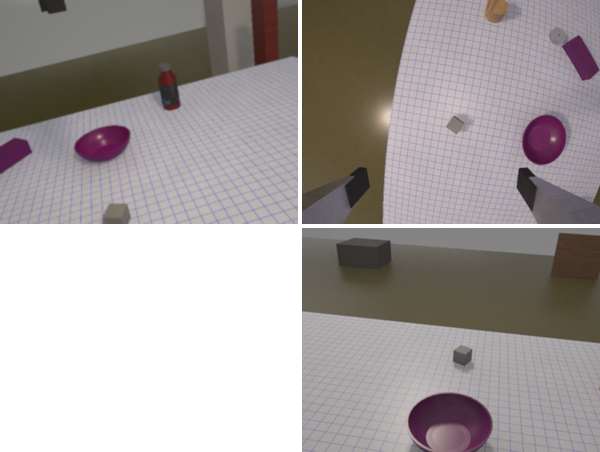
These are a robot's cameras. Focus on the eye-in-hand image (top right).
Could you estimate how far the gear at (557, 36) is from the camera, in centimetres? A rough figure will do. Close to 40 centimetres.
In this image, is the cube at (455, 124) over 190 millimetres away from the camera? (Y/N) Y
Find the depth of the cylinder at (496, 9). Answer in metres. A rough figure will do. Maybe 0.37 metres.
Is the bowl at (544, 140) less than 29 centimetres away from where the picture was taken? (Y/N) N
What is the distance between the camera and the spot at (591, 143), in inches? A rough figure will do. 17 inches.
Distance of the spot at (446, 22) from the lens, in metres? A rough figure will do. Its depth is about 0.43 metres.
